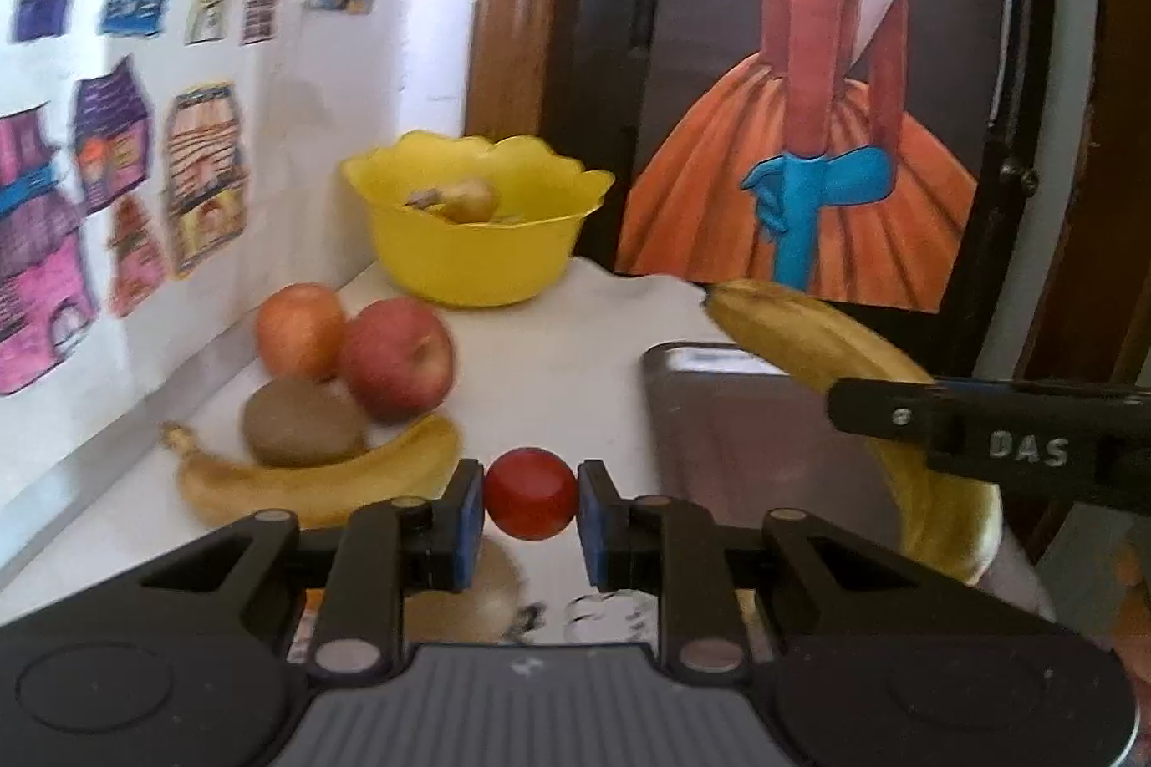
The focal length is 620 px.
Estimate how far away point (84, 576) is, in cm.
20.7
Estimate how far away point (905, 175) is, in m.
0.834
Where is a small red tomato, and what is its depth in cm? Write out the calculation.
Position in the image: (531, 505)
Edge pixels: (531, 447), (531, 541)
Apparent span = 541 − 447 = 94 px
Physical span ≈ 2.3 cm
Depth = focal length × physical span / apparent span = 620 × 2.3 / 94 = 15.2 cm
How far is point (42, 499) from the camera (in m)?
0.217
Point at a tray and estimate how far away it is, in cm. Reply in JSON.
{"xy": [726, 414], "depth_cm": 40.2}
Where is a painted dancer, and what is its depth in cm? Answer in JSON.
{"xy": [819, 120], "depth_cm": 80.3}
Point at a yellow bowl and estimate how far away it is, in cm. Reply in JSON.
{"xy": [475, 248], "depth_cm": 45.0}
